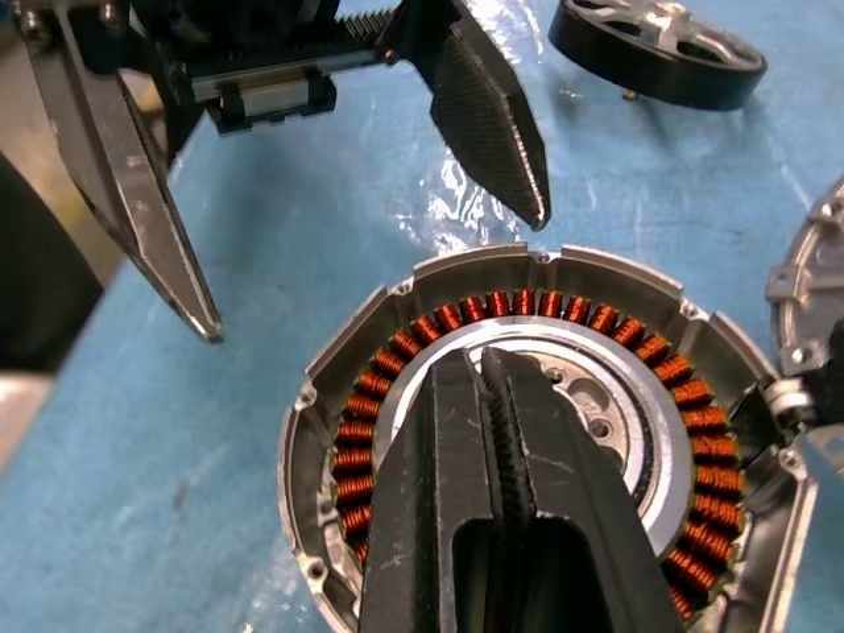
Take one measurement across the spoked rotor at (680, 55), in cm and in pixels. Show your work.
Physical size ≈ 8.2 cm
Opposite edges: (552, 22), (760, 76)
Apparent size = √((760 − 552)² + (76 − 22)²) = 215 px
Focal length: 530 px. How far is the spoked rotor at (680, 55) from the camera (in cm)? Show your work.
Distance = focal length × physical size / apparent size = 530 × 8.2 / 215 = 20.2 cm
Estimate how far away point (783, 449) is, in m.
0.093
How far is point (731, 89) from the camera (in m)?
0.199
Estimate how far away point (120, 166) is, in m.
0.099
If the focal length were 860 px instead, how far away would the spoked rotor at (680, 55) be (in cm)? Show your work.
Distance = focal length × physical size / apparent size = 860 × 8.2 / 215 = 32.8 cm
